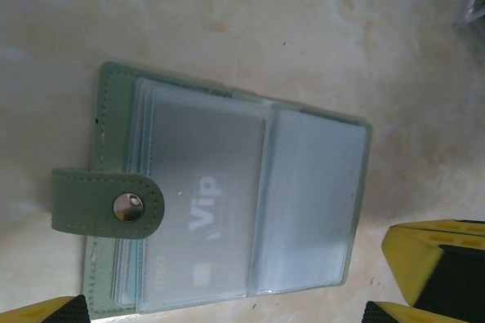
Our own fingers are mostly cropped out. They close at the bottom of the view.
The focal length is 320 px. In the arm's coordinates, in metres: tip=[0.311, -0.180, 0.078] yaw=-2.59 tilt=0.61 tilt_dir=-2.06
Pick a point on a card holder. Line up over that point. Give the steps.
Card holder: at (113, 90)
Spot straight below the gripper: (157, 256)
Offset right in the picture ≈ -0.015 m
Offset up in the picture ≈ 0.070 m
Picture right, in the arm's axes = (cos(yaw), sin(yaw)) = (cos(-2.59), sin(-2.59)) = (-0.852, -0.524)
Picture up, in the arm's axes = (-sin(yaw), cos(yaw)) = (0.524, -0.852)
Move = offset right * picture right + offset up * picture up = -0.015 * (-0.852, -0.524) + 0.070 * (0.524, -0.852) = (0.049, -0.052) m
New position = tip + move = (0.311, -0.180) + (0.049, -0.052) = (0.360, -0.232) m
Length of the move = sqrt(0.049^2 + (-0.052)^2) = 0.071 m
Lined up to begin with (within 0.02 m)? 0.071 >= 0.02, so no
